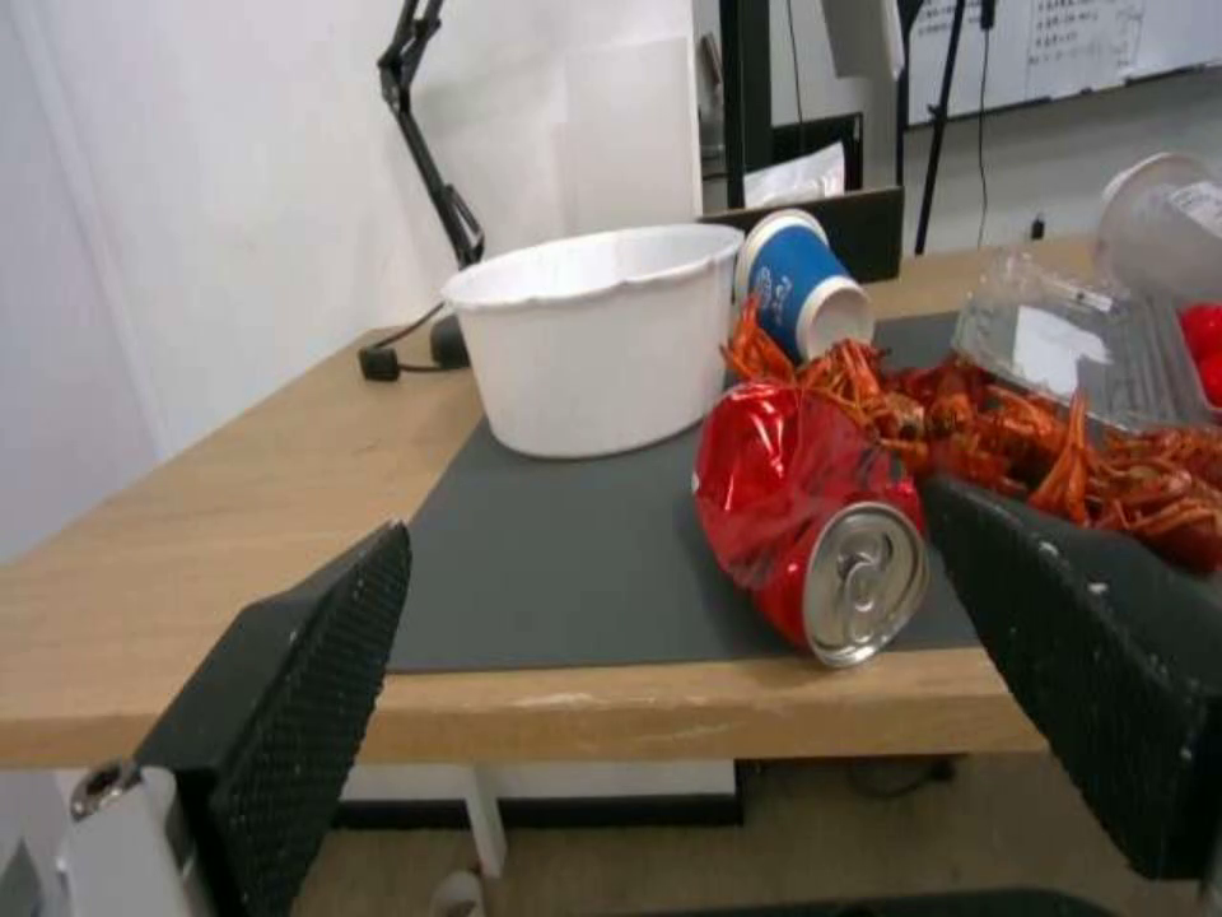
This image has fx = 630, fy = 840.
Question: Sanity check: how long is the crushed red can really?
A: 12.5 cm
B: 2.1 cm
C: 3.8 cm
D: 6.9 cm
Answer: A

